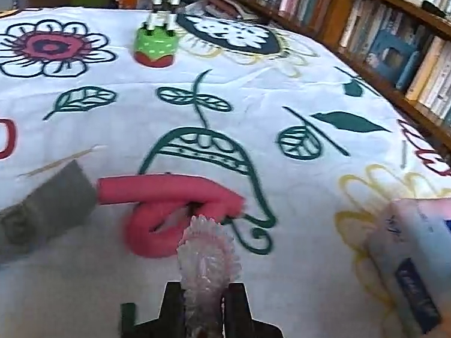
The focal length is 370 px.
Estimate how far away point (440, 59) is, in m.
0.829
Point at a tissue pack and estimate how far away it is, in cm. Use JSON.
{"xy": [433, 260], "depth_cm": 18.7}
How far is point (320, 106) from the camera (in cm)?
38.7
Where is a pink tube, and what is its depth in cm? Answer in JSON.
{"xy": [171, 204], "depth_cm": 21.5}
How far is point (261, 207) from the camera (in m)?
0.251
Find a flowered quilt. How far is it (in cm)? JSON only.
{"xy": [86, 63], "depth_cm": 33.8}
